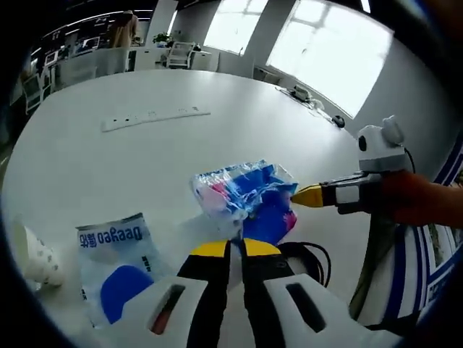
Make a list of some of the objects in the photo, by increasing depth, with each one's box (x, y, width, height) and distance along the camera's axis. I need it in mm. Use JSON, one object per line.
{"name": "blue white plastic packet", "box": [190, 160, 107, 85], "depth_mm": 160}
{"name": "black cable", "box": [277, 242, 55, 45], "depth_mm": 194}
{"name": "white power strip", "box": [101, 107, 110, 26], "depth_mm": 248}
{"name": "white office chair", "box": [166, 42, 29, 27], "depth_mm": 2192}

